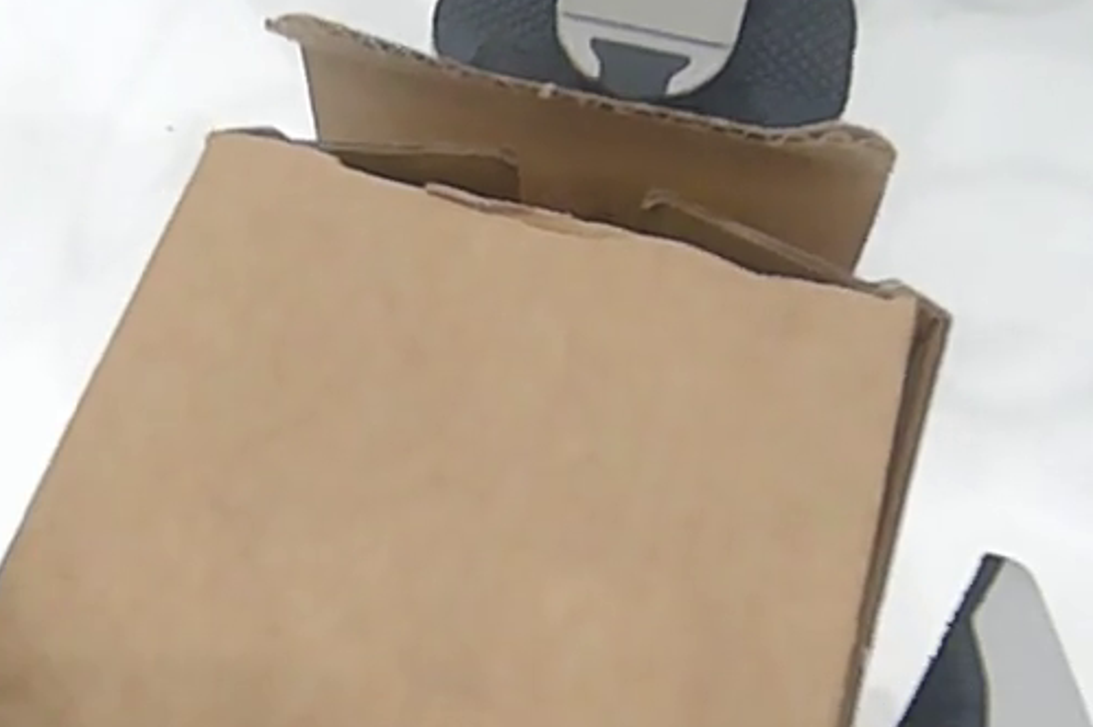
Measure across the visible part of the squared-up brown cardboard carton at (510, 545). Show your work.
Actual span ≈ 8.2 cm
Opposite edges: (63, 439), (868, 630)
Span in the image = √((868 - 63)² + (630 - 439)²) = 827 px
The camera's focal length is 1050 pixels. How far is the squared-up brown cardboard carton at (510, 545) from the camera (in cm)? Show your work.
Depth = focal length · actual span / span in the image = 1050 · 8.2 / 827 = 10.4 cm
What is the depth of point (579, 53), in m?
0.121
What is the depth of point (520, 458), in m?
0.105
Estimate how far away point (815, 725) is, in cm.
9.3
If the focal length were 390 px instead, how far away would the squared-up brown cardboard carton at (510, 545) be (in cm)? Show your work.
Depth = focal length · actual span / span in the image = 390 · 8.2 / 827 = 3.9 cm
